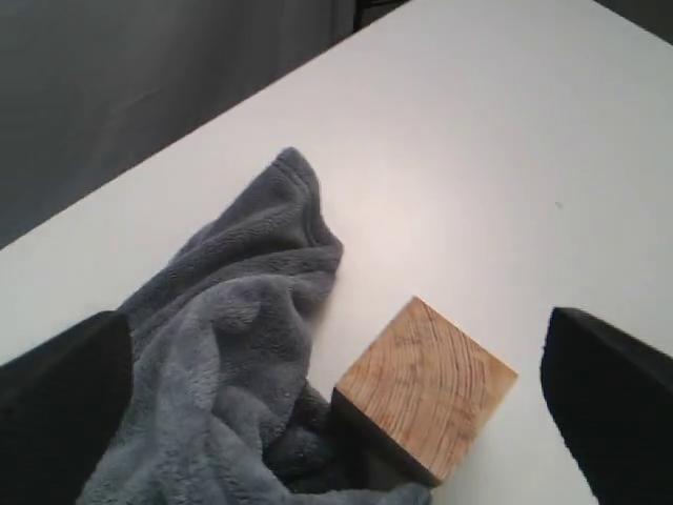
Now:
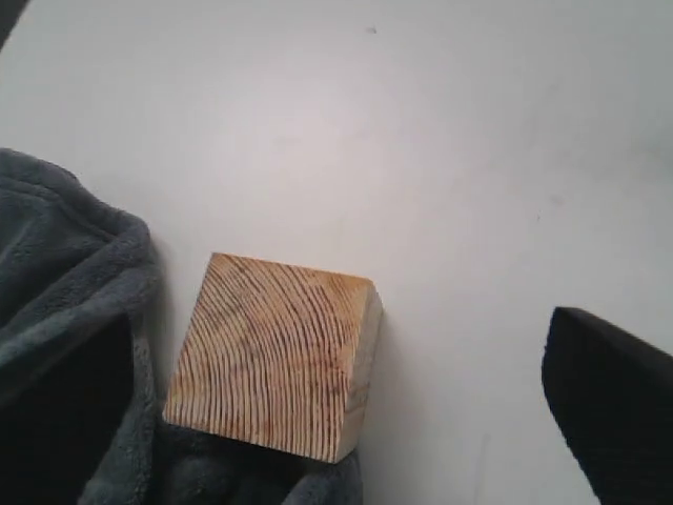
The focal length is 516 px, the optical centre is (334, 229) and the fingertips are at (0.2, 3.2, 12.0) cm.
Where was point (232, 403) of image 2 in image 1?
[388, 403]
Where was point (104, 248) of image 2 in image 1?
[315, 249]
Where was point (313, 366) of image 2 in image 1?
[455, 411]
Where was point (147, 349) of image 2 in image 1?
[310, 331]
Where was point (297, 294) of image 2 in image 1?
[463, 356]
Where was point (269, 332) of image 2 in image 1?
[433, 371]
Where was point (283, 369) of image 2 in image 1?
[432, 401]
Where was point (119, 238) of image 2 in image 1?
[328, 247]
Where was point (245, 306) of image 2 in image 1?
[423, 344]
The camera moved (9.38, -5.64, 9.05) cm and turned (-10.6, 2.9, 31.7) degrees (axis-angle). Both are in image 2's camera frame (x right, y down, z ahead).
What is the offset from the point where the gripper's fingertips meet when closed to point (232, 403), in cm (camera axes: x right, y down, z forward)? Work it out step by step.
Match in image 1: (388, 403)
Lens distortion: small
With the camera's turn undone = (388, 403) rotated by (10.6, -2.9, -31.7) degrees = (416, 261)
Disparity in x = 416 - 232 = 184 px
Pixels from centre = 416 - 334 = 82 px
Depth = (focal length × move right - pixels from centre × move ahead) / disparity = (516 × 9.38 - 82 × 9.05) / 184 = (4840.08 - 742.1) / 184 = 4097.98 / 184 = 22.3 cm
Right of the camera = (x - centre x) × depth / focal length = (232 - 334) × 22.3 / 516 = -4.4 cm
Down from the camera = (y - centre y) × depth / focal length = (403 - 229) × 22.3 / 516 = 7.5 cm
Offset = (right, down, depth) - fingertips = (-4.4, 7.5, 22.3) - (0.2, 3.2, 12.0) = (-4.6, 4.3, 10.3) cm
Between the fingers? no
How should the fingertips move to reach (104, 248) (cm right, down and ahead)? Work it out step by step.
Match in image 1: (315, 249)
Lens distortion: small
With the camera's turn undone = (315, 249) rotated by (10.6, -2.9, -31.7) degrees = (277, 172)
Disparity in x = 277 - 104 = 173 px
Pixels from centre = 277 - 334 = -57 px
Depth = (focal length × move right - pixels from centre × move ahead) / disparity = (516 × 9.38 - (-57) × 9.05) / 173 = (4840.08 - (-515.85)) / 173 = 5355.93 / 173 = 31.0 cm
Right of the camera = (x - centre x) × depth / focal length = (104 - 334) × 31.0 / 516 = -13.8 cm
Down from the camera = (y - centre y) × depth / focal length = (248 - 229) × 31.0 / 516 = 1.1 cm
Offset = (right, down, depth) - fingertips = (-13.8, 1.1, 31.0) - (0.2, 3.2, 12.0) = (-14.0, -2.1, 19.0) cm
Between the fingers? no
